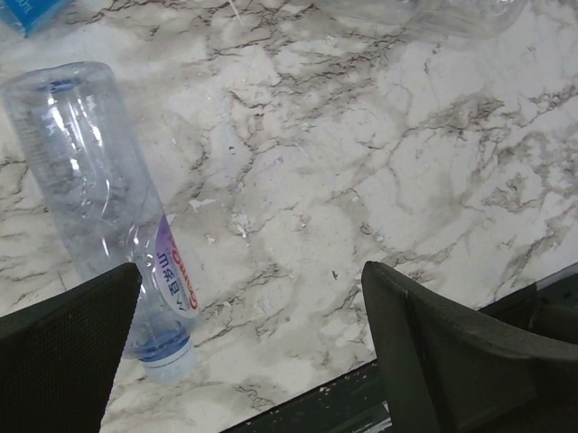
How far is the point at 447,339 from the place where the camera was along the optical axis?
0.09m

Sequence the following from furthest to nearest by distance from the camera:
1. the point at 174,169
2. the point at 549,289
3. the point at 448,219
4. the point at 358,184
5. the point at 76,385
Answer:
1. the point at 549,289
2. the point at 448,219
3. the point at 358,184
4. the point at 174,169
5. the point at 76,385

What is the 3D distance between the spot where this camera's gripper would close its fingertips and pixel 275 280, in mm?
155

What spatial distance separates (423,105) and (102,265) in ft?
0.95

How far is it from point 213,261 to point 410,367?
189mm

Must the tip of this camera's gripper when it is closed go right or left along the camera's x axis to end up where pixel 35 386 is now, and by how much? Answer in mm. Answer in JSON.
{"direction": "left", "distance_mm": 37}

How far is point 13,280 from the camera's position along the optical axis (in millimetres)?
217

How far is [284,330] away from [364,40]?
23.8 cm

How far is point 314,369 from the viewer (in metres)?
0.33

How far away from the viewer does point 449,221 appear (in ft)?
1.26

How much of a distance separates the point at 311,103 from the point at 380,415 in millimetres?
292

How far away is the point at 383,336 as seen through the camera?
129 millimetres

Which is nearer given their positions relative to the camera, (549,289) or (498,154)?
(498,154)

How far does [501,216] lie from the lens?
421 millimetres

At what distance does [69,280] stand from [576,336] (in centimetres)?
47.6

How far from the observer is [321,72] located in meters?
0.30

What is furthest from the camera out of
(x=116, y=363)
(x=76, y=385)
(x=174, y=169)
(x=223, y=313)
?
(x=223, y=313)

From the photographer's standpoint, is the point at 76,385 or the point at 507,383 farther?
the point at 76,385

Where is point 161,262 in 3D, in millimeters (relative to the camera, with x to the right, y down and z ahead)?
(-68, 24, 205)

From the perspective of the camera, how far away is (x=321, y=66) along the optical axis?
0.973ft

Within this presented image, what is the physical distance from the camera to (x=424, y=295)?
0.355 feet

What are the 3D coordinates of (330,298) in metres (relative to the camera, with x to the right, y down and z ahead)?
(0.035, 0.068, 0.328)

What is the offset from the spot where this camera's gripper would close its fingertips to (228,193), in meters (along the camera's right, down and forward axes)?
(-0.027, -0.037, 0.125)

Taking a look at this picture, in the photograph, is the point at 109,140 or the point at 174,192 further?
the point at 174,192

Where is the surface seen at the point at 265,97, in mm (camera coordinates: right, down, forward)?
(-17, -84, 278)

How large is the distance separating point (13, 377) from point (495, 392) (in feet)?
0.29

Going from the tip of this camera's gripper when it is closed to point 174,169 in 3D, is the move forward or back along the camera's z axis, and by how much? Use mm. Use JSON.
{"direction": "forward", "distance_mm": 105}
